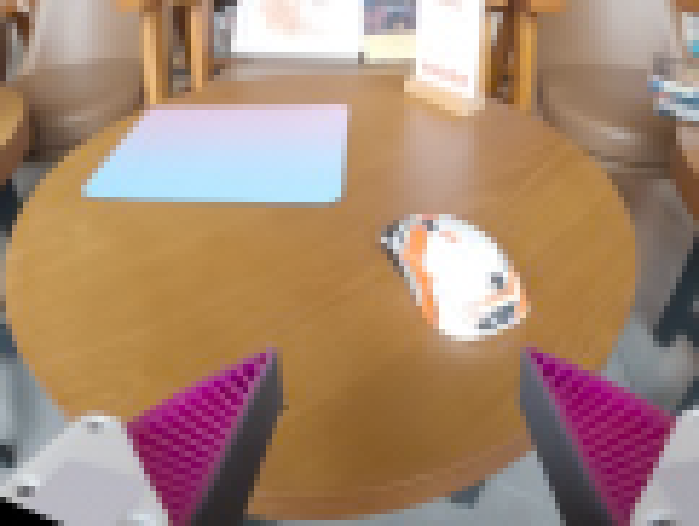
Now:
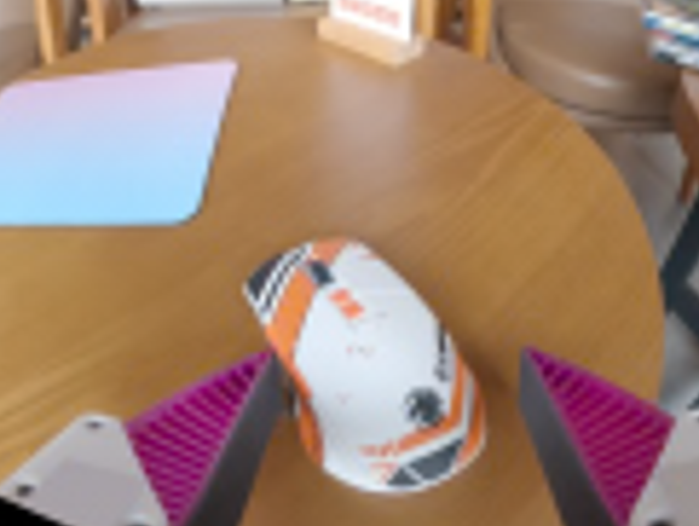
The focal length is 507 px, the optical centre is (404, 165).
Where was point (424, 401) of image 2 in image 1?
[496, 278]
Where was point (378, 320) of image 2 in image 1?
[469, 242]
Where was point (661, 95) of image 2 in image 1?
[664, 144]
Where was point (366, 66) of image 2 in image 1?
[443, 115]
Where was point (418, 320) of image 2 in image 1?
[490, 244]
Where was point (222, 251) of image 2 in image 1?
[360, 220]
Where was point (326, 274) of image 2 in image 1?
[434, 225]
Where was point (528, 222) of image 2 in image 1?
[553, 214]
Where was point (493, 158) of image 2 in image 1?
[532, 177]
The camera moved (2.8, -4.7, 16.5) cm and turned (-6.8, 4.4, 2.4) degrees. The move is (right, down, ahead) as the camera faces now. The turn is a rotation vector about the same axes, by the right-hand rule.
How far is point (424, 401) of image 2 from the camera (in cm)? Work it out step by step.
Same point in image 1: (496, 278)
Lens distortion: too large to triangulate
Depth by eye ≈ 15.7 cm
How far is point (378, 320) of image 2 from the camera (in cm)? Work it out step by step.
Same point in image 1: (469, 242)
Lens distortion: small
With the camera's turn undone = (469, 242) rotated by (6.8, -4.4, -2.4) degrees = (431, 179)
Parallax in y = 179 − 320 = -141 px
Pixels from centre = 179 − 165 = 14 px
Depth = (focal length × move down − pixels from centre × move ahead) ÷ parallax = (507 × (-4.7) − 14 × 16.5) ÷ (-141) = (-2382.9 − 231) ÷ (-141) = -2613.9 ÷ (-141) = 18.5 cm
